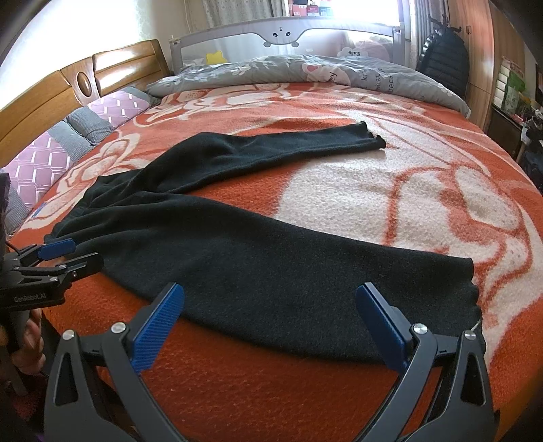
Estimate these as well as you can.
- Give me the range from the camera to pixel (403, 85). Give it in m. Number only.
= 0.670
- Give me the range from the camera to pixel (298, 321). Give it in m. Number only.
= 0.152
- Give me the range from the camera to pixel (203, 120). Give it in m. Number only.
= 0.568
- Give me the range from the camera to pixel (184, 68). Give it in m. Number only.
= 1.326
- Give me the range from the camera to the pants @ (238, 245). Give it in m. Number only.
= 0.210
